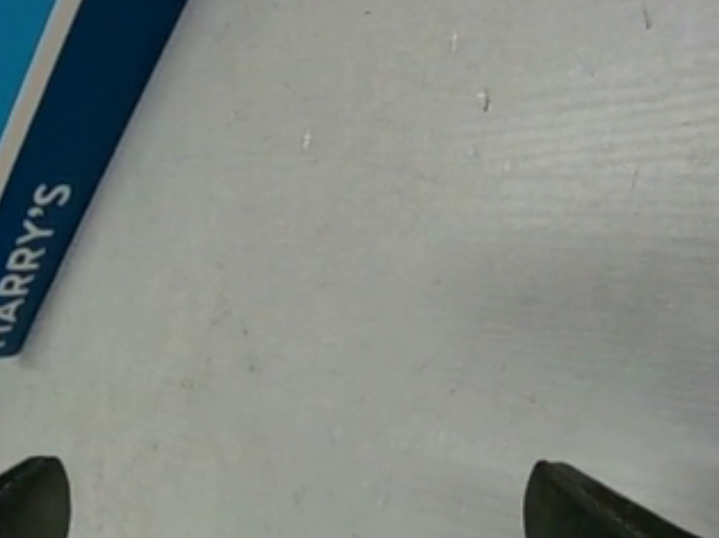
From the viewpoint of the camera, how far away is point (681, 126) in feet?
0.60

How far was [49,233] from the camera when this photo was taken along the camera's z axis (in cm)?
29.9

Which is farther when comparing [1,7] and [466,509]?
[1,7]

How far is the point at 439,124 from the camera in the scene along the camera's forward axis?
218mm

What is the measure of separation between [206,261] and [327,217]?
4.8 cm

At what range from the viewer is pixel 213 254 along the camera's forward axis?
26.6cm

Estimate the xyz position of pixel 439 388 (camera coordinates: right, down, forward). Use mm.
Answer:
(19, 29, 217)

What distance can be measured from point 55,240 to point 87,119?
4.8cm

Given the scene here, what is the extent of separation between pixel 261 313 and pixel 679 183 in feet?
0.39

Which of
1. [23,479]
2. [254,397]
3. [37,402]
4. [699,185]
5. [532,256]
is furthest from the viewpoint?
[37,402]

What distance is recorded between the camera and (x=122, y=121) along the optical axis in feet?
0.94

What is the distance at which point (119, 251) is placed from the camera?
0.29 metres

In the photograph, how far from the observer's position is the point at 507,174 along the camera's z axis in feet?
0.68

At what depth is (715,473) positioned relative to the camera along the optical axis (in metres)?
0.18

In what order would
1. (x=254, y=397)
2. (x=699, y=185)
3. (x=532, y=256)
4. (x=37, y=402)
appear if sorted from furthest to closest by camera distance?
(x=37, y=402) > (x=254, y=397) > (x=532, y=256) > (x=699, y=185)

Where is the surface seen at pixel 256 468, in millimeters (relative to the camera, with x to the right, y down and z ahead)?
(-30, 58, 256)

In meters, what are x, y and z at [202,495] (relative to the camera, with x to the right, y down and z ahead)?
(-0.049, 0.070, 0.270)

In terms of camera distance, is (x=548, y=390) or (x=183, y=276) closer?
(x=548, y=390)

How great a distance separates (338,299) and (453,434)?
47mm

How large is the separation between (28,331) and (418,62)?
0.19m

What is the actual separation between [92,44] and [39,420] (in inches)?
5.63

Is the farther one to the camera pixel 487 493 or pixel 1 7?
pixel 1 7

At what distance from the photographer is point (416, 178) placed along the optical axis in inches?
8.73
